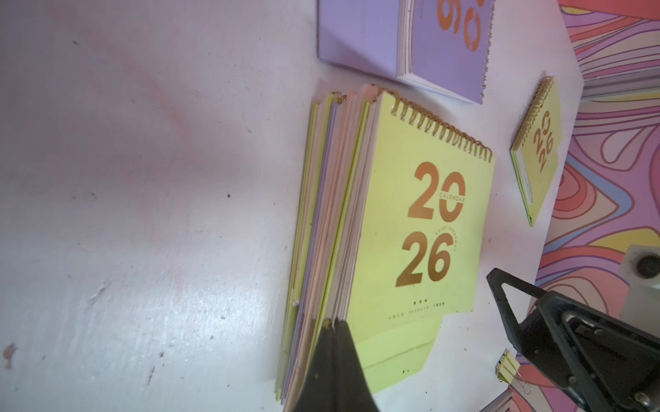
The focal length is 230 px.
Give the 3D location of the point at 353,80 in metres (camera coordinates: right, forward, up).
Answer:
(0.017, 0.174, 0.087)

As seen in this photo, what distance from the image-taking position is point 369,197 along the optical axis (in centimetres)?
12.5

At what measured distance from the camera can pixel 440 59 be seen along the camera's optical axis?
0.673 ft

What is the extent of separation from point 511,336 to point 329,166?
0.269 meters

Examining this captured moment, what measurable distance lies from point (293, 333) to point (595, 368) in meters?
0.219

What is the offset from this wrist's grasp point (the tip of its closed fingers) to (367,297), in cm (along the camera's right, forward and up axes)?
(2.2, 4.2, -0.2)

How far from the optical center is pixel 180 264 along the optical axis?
0.129 metres

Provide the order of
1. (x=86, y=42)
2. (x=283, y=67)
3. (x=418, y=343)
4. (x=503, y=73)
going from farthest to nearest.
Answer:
(x=503, y=73)
(x=418, y=343)
(x=283, y=67)
(x=86, y=42)

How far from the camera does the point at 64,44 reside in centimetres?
9.4

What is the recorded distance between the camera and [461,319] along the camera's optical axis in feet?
1.138

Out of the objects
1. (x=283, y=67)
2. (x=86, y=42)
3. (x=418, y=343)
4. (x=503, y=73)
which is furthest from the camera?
(x=503, y=73)

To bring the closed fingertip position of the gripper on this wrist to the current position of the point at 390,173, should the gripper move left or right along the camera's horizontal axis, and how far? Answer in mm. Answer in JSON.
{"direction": "right", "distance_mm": 34}

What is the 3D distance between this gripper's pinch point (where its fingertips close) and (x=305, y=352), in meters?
0.073

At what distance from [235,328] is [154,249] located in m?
0.070

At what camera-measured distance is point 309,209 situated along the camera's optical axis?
0.156m

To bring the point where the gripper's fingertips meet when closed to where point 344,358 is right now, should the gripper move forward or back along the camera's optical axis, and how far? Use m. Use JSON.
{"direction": "back", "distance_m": 0.024}

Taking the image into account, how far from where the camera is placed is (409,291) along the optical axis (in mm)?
160

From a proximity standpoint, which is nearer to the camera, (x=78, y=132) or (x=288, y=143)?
(x=78, y=132)

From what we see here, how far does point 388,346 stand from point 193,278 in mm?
148

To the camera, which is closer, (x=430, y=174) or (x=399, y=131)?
(x=399, y=131)

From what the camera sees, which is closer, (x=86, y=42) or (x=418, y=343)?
(x=86, y=42)

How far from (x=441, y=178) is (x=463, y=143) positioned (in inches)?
1.34

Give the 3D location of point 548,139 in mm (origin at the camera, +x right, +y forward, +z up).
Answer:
(377, 399, 103)

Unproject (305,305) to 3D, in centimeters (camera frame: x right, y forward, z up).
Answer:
(-1.7, 15.7, -6.5)

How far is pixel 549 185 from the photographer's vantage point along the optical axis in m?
0.484

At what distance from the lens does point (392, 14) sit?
18.0 centimetres

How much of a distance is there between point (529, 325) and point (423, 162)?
22.9cm
